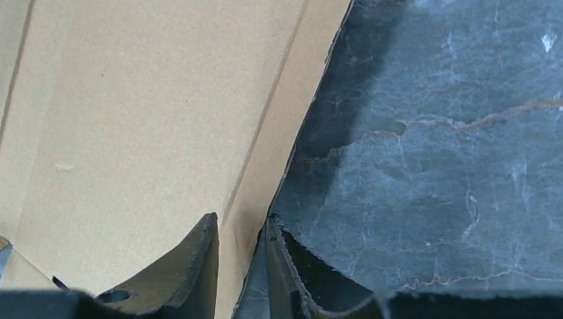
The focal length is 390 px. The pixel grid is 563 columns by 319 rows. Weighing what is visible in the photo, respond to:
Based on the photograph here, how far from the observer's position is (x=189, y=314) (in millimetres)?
70

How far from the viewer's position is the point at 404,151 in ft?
0.50

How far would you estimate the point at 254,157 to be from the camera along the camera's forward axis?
16.7 cm

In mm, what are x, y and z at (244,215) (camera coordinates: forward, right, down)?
(167, -16, 24)

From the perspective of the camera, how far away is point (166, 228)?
0.591 ft

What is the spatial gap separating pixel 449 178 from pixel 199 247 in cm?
9.5

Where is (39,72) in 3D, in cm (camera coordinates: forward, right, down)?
(21.0, -13.5, -4.9)

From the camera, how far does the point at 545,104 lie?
0.14 m

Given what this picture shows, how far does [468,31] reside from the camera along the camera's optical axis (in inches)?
5.73

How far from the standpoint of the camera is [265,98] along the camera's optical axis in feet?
0.54

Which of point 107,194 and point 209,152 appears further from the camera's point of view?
point 107,194

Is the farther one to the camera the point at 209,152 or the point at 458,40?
the point at 209,152

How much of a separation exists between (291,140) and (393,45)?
0.171 ft

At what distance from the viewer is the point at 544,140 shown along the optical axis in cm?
13.9

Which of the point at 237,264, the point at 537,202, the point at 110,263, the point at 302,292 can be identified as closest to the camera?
the point at 302,292

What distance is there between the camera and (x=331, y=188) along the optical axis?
161mm

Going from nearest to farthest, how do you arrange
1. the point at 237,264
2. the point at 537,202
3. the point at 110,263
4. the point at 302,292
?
the point at 302,292
the point at 537,202
the point at 237,264
the point at 110,263

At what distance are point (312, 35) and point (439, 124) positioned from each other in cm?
5.8

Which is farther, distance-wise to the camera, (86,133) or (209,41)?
(86,133)

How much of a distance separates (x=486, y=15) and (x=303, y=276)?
0.12 metres

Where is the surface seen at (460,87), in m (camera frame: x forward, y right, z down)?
(0.146, 0.063, -0.025)

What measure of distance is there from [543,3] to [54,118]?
0.22 metres
